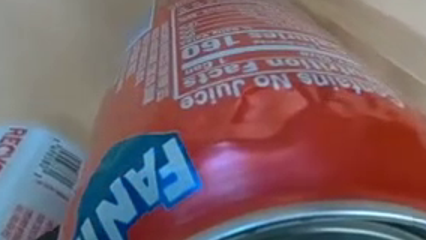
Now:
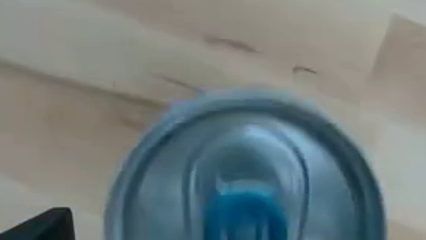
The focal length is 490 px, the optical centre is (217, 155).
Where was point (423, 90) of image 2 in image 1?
out of view
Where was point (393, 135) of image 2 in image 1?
out of view
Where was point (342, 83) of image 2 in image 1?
out of view
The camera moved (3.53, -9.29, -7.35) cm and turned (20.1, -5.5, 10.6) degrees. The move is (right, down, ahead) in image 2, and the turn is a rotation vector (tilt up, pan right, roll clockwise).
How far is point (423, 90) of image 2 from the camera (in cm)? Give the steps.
In image 1: out of view, so can't triangulate
Depth by eye: about 23.5 cm
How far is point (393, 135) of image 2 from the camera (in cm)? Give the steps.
In image 1: out of view, so can't triangulate
Depth by eye: about 23.8 cm
